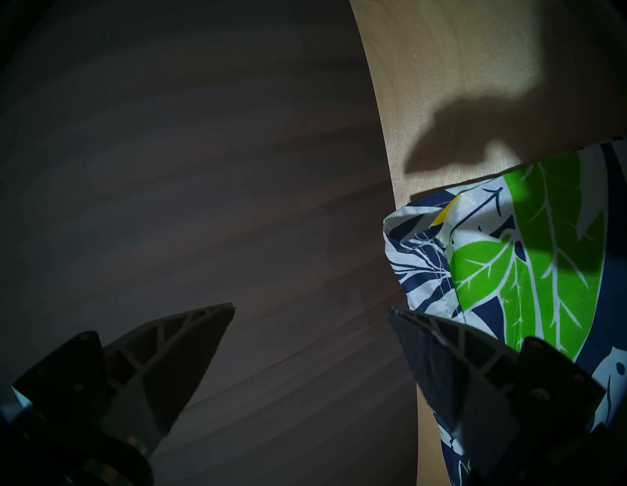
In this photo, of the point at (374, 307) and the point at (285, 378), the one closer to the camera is the point at (285, 378).
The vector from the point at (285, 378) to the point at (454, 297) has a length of 0.802 m.
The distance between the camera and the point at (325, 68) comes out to 0.707 m.
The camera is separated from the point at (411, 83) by 0.161 m.
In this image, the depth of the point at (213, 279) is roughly 0.658 m.
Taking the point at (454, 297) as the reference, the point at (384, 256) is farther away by 0.775 m.
